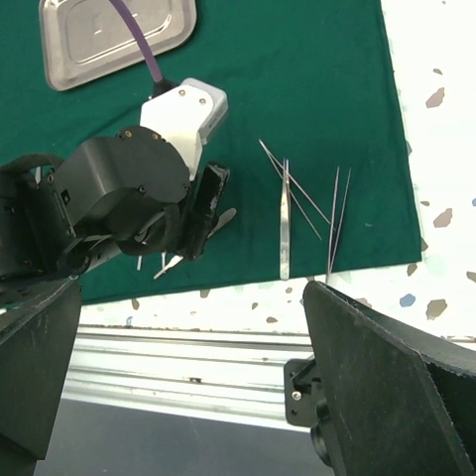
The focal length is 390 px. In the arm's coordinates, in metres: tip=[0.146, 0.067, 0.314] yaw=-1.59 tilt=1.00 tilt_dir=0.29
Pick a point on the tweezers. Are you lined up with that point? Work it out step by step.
Tweezers: at (285, 202)
Going straight down, the gripper lands at: (310, 274)
Error right in the image ≈ -0.025 m
Error up in the image ≈ 0.079 m
Image right, in the arm's axes = (cos(yaw), sin(yaw)) = (cos(-1.59), sin(-1.59)) = (-0.019, -1.000)
Image up, in the arm's axes = (-sin(yaw), cos(yaw)) = (1.000, -0.019)
Move = error right × image right + error up × image up = -0.025 × (-0.019, -1.000) + 0.079 × (1.000, -0.019) = (0.079, 0.023) m
New position = tip + move = (0.146, 0.067) + (0.079, 0.023) = (0.225, 0.090) m
Length of the move = √(0.079² + 0.023²) = 0.082 m
Lined up (within 0.02 m)? 0.082 ≥ 0.02, so no
